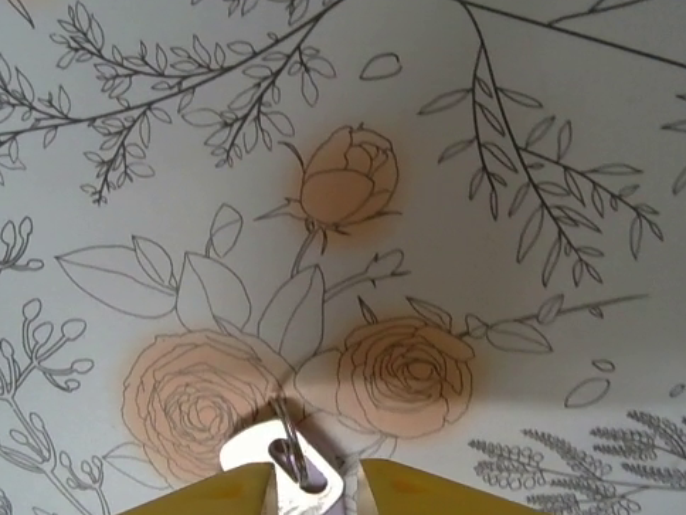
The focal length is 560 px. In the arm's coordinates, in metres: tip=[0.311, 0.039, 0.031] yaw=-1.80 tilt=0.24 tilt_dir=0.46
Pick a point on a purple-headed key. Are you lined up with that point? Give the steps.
Purple-headed key: pixel (309, 507)
Where the gripper would land: (331, 423)
Gap right in the picture: about -0.004 m
Gap up in the picture: about -0.021 m
Picture right, in the arm's axes = (cos(yaw), sin(yaw)) = (cos(-1.80), sin(-1.80)) = (-0.227, -0.974)
Picture up, in the arm's axes = (-sin(yaw), cos(yaw)) = (0.974, -0.227)
Move = gap right * picture right + gap up * picture up = -0.004 * (-0.227, -0.974) + (-0.021) * (0.974, -0.227) = (-0.020, 0.009) m
New position = tip + move = (0.311, 0.039) + (-0.020, 0.009) = (0.291, 0.048) m
Distance to move = sqrt((-0.020)^2 + 0.009^2) = 0.022 m
Lined up (within 0.02 m)? 0.022 >= 0.02, so no
